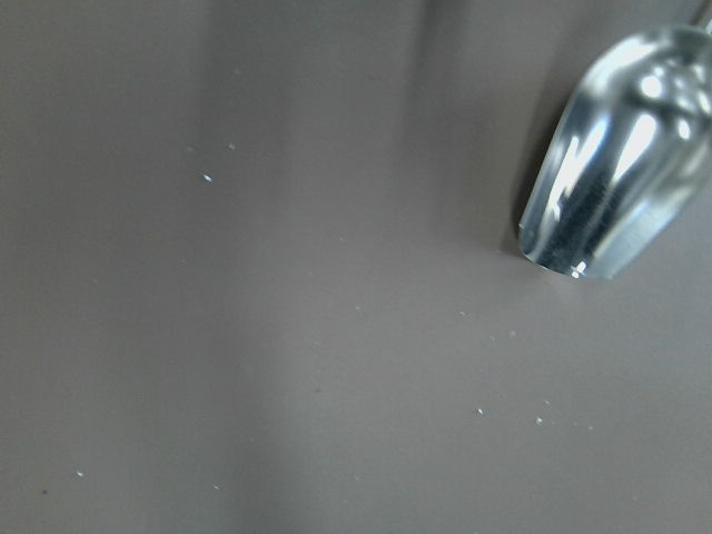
what depth is point (620, 487) at ~35.0 cm
what depth is point (248, 444) at ~32.4 cm
what depth is point (49, 203) at ~29.6 cm
